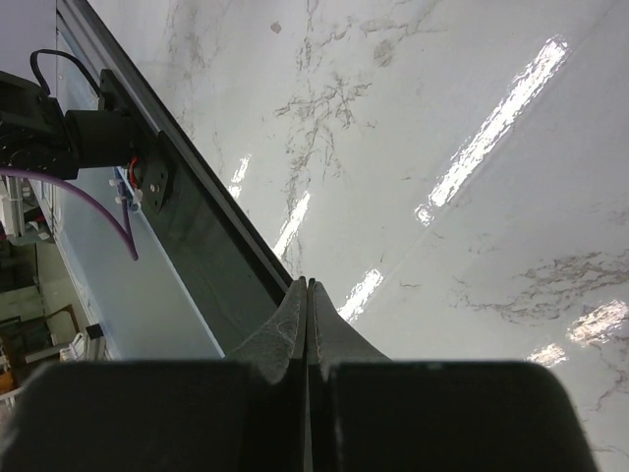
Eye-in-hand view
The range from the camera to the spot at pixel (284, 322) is 10.1 cm.
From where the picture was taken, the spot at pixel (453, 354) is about 20.9 cm away.
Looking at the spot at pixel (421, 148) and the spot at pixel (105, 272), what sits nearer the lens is the spot at pixel (421, 148).
